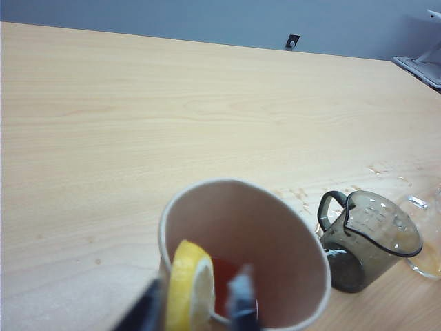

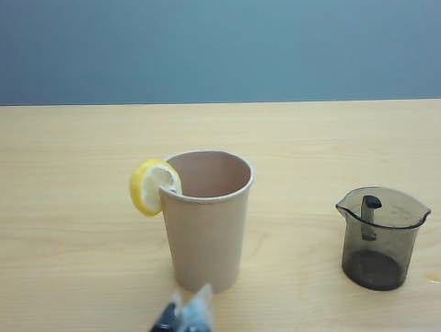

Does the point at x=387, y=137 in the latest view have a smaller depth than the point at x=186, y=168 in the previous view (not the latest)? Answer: No.
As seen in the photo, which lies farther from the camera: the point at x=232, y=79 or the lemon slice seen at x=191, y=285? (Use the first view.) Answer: The point at x=232, y=79.
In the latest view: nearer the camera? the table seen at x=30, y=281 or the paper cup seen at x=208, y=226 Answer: The paper cup.
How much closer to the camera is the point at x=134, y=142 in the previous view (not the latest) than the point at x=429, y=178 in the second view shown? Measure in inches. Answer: 7.1 in.
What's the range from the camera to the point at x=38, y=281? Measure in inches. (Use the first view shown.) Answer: 7.2 in.
